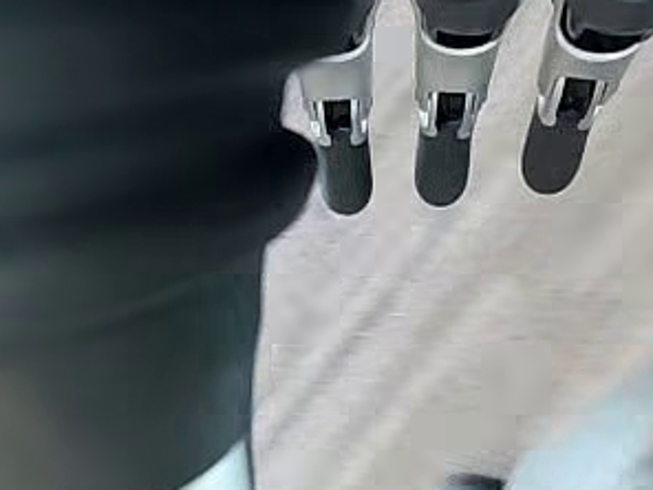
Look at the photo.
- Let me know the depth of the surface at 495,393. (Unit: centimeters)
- Somewhere near 56.6 cm.
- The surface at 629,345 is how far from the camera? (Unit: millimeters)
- 529 mm, roughly.
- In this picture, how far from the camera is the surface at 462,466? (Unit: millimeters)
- 563 mm, roughly.
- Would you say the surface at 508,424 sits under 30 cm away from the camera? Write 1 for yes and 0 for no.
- 0
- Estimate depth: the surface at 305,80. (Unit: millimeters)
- About 128 mm.
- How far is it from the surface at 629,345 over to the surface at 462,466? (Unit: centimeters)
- It comes to 17.6 cm.
